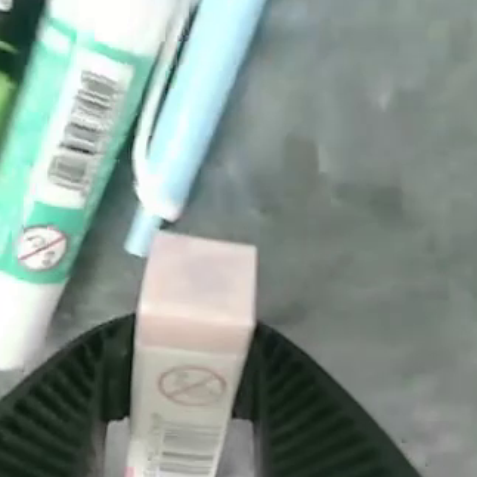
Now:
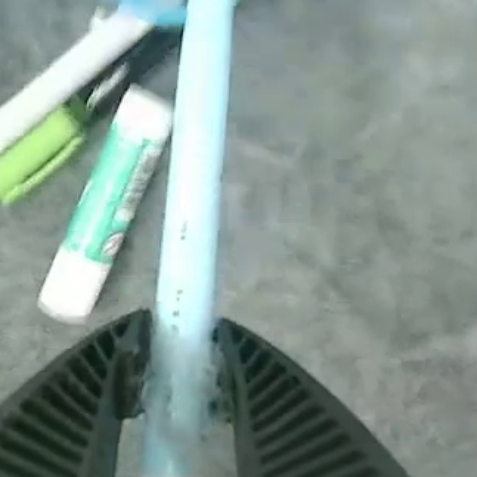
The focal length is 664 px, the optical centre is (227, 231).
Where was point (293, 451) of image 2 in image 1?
on the gripper
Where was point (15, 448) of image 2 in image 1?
on the gripper
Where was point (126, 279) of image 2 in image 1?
[82, 298]
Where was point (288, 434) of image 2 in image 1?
on the gripper
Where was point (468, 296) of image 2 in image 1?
out of view
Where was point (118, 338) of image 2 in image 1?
on the gripper
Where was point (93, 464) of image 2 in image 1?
on the gripper
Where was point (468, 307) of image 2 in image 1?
out of view
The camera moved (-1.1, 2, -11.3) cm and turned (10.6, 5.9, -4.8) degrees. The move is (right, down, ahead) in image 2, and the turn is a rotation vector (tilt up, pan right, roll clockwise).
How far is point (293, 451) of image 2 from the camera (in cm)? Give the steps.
Same point in image 1: it moves with the camera, so can't triangulate
Depth by eye ≈ 9.6 cm
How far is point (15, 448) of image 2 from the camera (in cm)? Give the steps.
Same point in image 1: it moves with the camera, so can't triangulate
Depth by eye ≈ 9.3 cm
